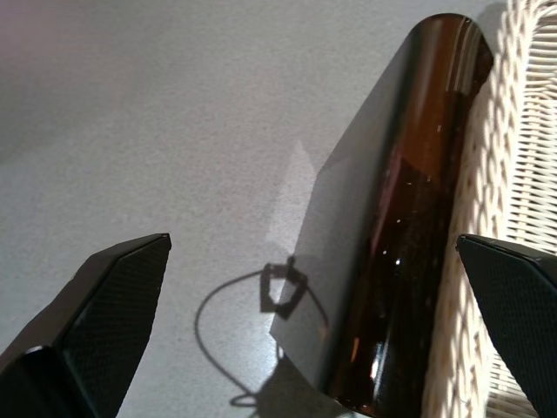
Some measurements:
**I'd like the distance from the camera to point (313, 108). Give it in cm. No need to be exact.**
Along the camera's viewing axis, point (313, 108) is 63 cm out.

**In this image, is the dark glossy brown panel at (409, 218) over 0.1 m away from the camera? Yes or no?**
yes

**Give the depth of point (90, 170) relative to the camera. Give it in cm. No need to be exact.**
In camera coordinates, point (90, 170) has a depth of 64 cm.

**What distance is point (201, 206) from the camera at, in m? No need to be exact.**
The range from the camera to point (201, 206) is 0.60 m.

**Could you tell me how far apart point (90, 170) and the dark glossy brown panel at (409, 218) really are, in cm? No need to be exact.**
Going straight from point (90, 170) to the dark glossy brown panel at (409, 218) covers 62 cm.

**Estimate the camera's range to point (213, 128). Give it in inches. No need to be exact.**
The camera is separated from point (213, 128) by 25 in.

